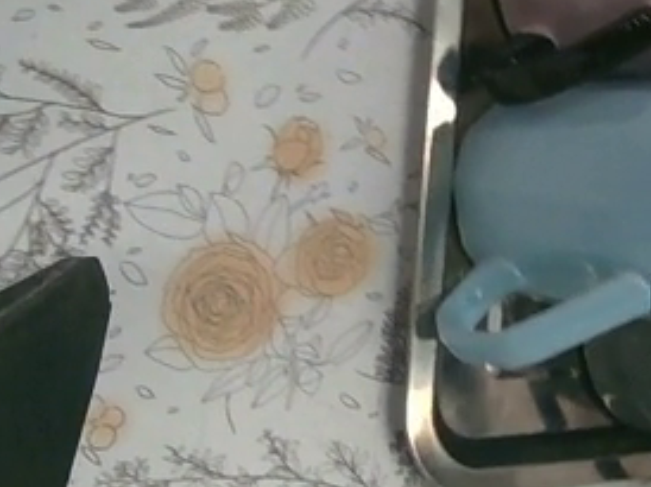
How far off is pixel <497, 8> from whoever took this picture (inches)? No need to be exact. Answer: 14
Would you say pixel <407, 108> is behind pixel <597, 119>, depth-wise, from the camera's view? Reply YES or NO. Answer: YES
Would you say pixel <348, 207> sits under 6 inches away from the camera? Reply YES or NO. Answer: NO
